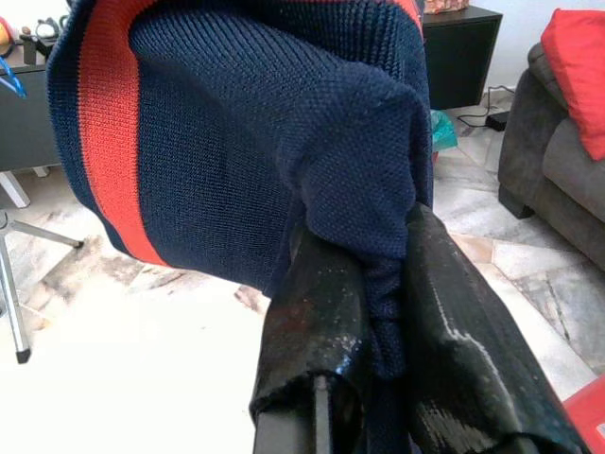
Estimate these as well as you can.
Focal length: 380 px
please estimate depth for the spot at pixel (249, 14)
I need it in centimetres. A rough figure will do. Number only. 7
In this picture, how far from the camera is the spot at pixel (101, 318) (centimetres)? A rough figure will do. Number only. 106
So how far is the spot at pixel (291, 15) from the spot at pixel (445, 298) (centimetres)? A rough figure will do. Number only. 6
